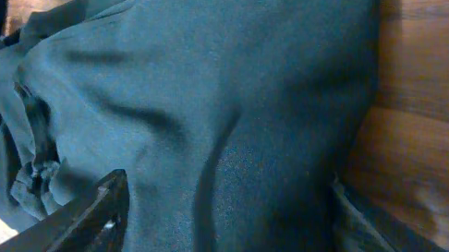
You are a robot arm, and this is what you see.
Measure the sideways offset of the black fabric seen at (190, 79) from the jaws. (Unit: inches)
0.5 to the left
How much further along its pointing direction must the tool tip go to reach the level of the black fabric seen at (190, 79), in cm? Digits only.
4.5
